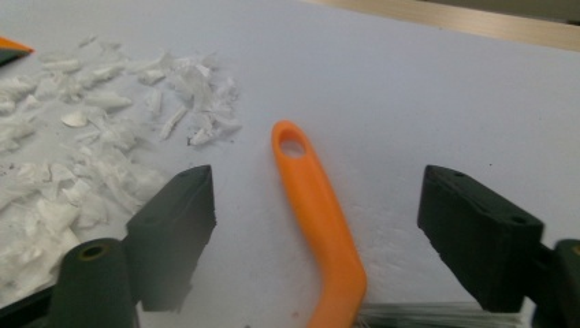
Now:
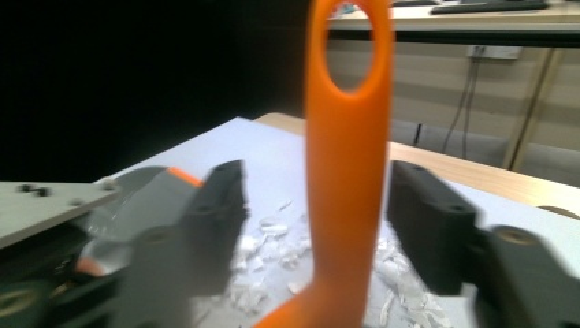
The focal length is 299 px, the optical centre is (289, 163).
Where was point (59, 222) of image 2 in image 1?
moved
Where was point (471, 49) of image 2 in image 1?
out of view
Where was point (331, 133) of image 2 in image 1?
moved
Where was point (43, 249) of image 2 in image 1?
moved
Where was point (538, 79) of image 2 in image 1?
out of view
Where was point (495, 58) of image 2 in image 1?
out of view
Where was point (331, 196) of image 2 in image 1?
moved
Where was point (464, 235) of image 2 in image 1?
on the gripper
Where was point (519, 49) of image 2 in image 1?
out of view
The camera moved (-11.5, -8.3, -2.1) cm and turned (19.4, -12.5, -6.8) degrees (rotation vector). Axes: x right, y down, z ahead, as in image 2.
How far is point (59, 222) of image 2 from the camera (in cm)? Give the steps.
Same point in image 1: it moved, so can't triangulate
Depth ≈ 12.1 cm
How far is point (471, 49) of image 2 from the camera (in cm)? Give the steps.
Same point in image 1: out of view, so can't triangulate
Depth ≈ 118.9 cm
